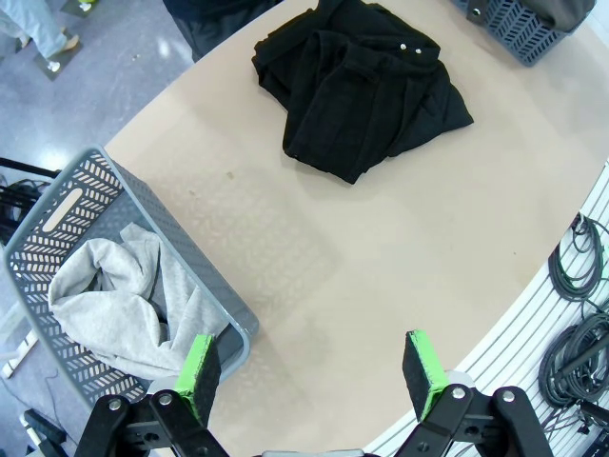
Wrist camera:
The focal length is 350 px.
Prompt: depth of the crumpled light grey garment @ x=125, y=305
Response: 37.0 cm

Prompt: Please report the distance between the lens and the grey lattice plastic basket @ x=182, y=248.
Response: 36.2 cm

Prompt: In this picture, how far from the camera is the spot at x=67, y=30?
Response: 151.7 cm

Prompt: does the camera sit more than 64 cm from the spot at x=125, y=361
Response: no

